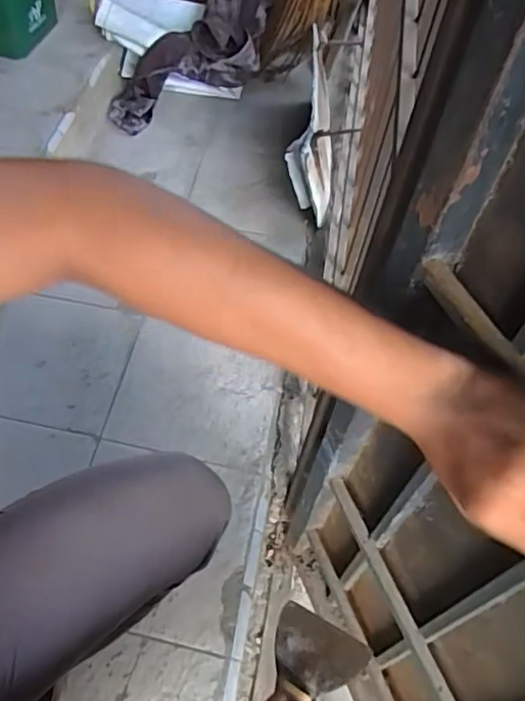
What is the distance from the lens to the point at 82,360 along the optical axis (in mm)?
1082

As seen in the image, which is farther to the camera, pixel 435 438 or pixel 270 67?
pixel 270 67

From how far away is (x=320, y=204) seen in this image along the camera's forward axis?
4.352 ft

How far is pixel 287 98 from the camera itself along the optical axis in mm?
1601

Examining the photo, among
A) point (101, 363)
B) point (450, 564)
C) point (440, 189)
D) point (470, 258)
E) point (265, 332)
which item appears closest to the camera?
point (265, 332)

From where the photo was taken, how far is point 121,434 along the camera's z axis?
1.015 meters

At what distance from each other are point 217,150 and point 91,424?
0.845 m

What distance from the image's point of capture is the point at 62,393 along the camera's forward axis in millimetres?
1045

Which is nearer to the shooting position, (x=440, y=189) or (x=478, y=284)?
(x=440, y=189)

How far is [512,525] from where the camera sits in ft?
1.137

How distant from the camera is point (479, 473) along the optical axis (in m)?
0.350

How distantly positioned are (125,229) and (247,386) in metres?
0.767

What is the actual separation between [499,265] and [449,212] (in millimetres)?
58

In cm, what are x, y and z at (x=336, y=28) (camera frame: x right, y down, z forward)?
(17.9, -81.6, 155.2)

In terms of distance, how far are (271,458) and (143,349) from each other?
0.316m

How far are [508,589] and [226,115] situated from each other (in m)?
1.379

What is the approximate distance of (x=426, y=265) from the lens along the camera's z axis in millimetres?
463

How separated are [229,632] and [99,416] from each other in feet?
1.390

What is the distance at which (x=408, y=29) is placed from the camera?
67.3 centimetres

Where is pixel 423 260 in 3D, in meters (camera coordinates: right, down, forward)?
(0.119, -0.067, 0.463)

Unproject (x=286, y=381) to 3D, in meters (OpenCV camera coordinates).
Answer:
(0.041, 0.061, 1.119)

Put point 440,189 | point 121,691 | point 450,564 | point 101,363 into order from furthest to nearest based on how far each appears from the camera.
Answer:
point 101,363 > point 121,691 > point 450,564 > point 440,189

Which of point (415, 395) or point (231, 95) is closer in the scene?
point (415, 395)
